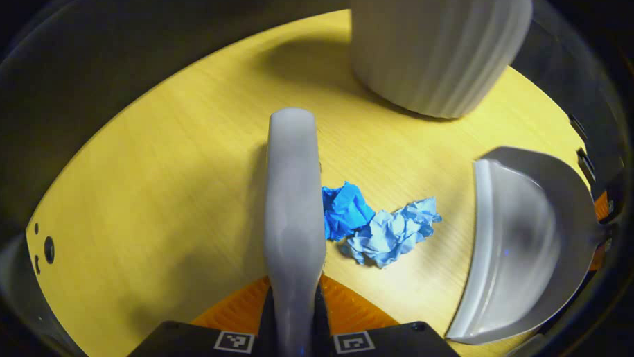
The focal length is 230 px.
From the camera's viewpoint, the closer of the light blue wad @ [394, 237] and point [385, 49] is the light blue wad @ [394, 237].
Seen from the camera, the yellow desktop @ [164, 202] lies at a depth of 18.0 cm.
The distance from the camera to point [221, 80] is 25.5 cm.
